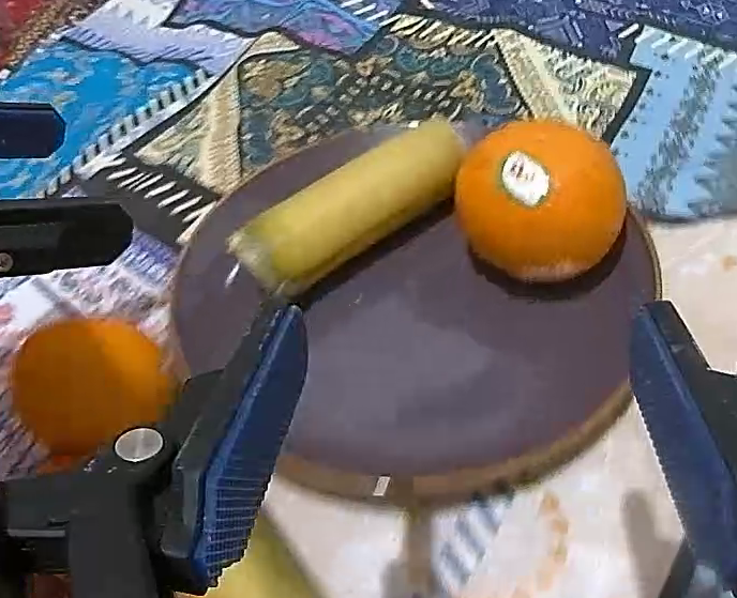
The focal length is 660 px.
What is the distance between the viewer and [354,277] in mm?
278

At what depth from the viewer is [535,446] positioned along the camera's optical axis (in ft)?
0.666

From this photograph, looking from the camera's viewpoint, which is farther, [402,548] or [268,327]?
[402,548]

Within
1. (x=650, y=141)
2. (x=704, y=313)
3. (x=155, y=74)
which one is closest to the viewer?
(x=704, y=313)

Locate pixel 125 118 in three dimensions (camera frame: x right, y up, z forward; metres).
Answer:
(-0.147, 0.101, 0.368)

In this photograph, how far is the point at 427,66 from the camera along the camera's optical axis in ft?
1.191

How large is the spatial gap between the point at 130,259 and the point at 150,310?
0.138 ft

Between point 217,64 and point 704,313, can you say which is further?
point 217,64

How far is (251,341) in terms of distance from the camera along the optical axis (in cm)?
10.8

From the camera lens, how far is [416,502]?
0.219 meters

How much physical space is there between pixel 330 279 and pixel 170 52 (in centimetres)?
24.5

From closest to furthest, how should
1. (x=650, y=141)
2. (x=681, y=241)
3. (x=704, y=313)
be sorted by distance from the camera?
(x=704, y=313) → (x=681, y=241) → (x=650, y=141)

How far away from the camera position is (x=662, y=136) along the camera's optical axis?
0.292 metres

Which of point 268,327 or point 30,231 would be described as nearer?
point 268,327

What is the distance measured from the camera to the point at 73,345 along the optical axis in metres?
0.210

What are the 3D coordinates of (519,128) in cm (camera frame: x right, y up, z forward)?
(5.8, 6.5, 24.5)

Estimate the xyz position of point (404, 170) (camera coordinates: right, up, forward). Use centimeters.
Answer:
(1.5, 5.4, 27.4)

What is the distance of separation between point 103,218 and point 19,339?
168 millimetres

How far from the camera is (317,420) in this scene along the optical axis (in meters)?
0.234

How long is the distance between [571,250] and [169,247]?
0.601 ft

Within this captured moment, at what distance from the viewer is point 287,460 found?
216mm

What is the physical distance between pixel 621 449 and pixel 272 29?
0.324 m
